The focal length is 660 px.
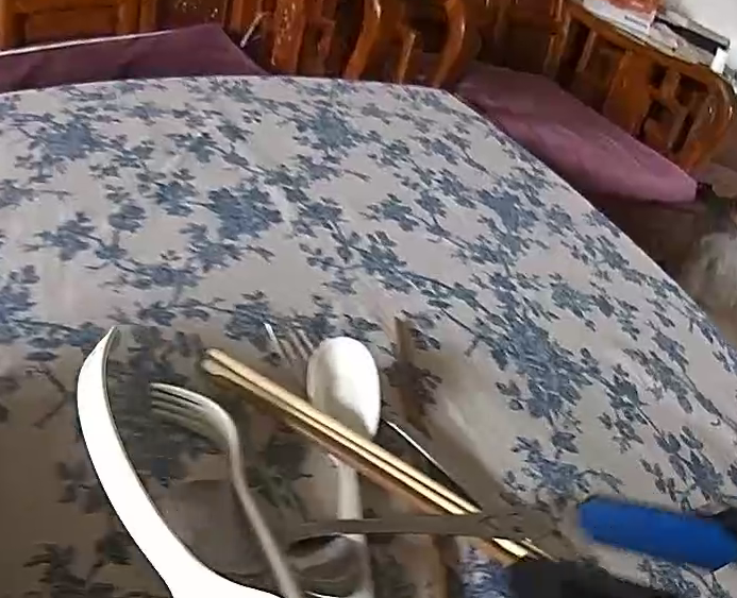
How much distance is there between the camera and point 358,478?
0.908ft

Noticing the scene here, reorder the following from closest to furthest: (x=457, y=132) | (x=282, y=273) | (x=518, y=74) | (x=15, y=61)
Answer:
(x=282, y=273) < (x=457, y=132) < (x=15, y=61) < (x=518, y=74)

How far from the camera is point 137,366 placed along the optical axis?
11.85 inches

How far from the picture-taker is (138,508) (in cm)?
17.1

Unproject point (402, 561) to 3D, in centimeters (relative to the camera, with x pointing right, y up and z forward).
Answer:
(1.5, -10.6, 25.0)

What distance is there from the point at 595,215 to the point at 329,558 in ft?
1.570

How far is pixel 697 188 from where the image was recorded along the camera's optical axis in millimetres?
1189

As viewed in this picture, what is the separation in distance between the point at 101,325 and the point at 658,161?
1.169 meters

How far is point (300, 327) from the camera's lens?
35.3 centimetres

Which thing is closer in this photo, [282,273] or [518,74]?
[282,273]

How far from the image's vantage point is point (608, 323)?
449mm

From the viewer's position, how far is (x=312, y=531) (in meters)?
0.247

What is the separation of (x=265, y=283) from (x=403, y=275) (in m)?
0.092

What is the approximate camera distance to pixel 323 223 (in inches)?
17.68

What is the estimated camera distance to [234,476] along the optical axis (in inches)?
9.93

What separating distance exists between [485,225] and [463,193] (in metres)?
0.052

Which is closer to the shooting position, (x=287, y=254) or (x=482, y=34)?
(x=287, y=254)

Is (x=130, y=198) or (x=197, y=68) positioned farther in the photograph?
(x=197, y=68)

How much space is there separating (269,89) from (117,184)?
0.883 feet

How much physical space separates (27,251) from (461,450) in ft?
0.902

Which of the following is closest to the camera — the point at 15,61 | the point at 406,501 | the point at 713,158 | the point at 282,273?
the point at 406,501

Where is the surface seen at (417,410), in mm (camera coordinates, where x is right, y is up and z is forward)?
(25, -55, 324)

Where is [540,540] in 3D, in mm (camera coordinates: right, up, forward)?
(80, -106, 275)
